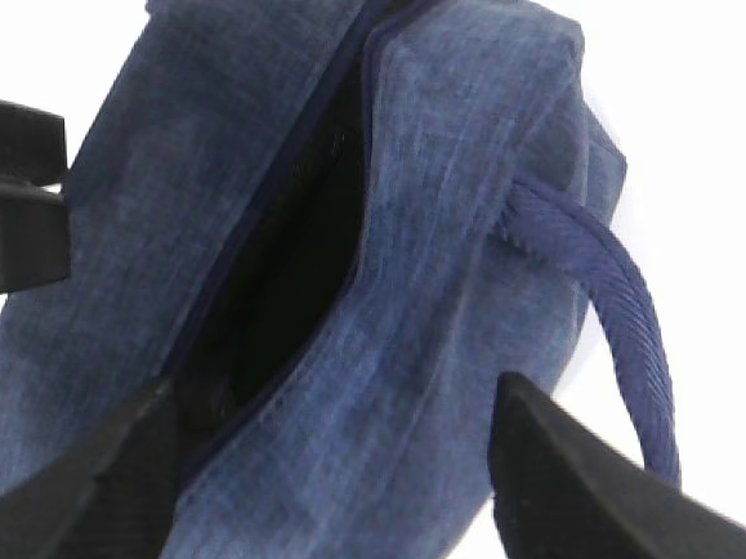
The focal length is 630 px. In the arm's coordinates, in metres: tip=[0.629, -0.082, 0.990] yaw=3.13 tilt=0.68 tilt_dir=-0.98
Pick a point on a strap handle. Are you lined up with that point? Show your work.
Strap handle: pixel (617, 311)
Where the gripper would land, going straight down: (501, 380)
Gap right in the picture ≈ 0.052 m
Gap up in the picture ≈ 0.022 m
Picture right, in the arm's axes = (cos(yaw), sin(yaw)) = (cos(3.13), sin(3.13)) = (-1.000, 0.012)
Picture up, in the arm's axes = (-sin(yaw), cos(yaw)) = (-0.012, -1.000)
Move = gap right * picture right + gap up * picture up = 0.052 * (-1.000, 0.012) + 0.022 * (-0.012, -1.000) = (-0.052, -0.021) m
New position = tip + move = (0.629, -0.082) + (-0.052, -0.021) = (0.577, -0.103) m
Length of the move = sqrt((-0.052)^2 + (-0.021)^2) = 0.056 m
Lined up (within 0.02 m)? 0.056 >= 0.02, so no
